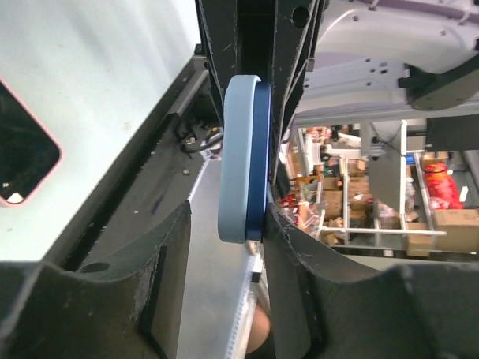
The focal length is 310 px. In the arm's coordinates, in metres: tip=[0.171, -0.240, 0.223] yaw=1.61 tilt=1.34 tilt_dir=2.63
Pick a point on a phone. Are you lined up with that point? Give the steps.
Phone: pixel (16, 154)
Going straight down, the gripper lands: left of the picture
Offset right in the picture: about 0.026 m
Offset up in the picture: about 0.045 m
Picture right, in the arm's axes = (cos(yaw), sin(yaw)) = (cos(1.61), sin(1.61)) = (-0.039, 0.999)
Picture up, in the arm's axes = (-sin(yaw), cos(yaw)) = (-0.999, -0.039)
Move = offset right * picture right + offset up * picture up = 0.026 * (-0.039, 0.999) + 0.045 * (-0.999, -0.039) = (-0.046, 0.024) m
New position = tip + move = (0.171, -0.240) + (-0.046, 0.024) = (0.125, -0.216) m
Distance to move = sqrt((-0.046)^2 + 0.024^2) = 0.052 m
Lined up (within 0.02 m)? 0.052 >= 0.02, so no
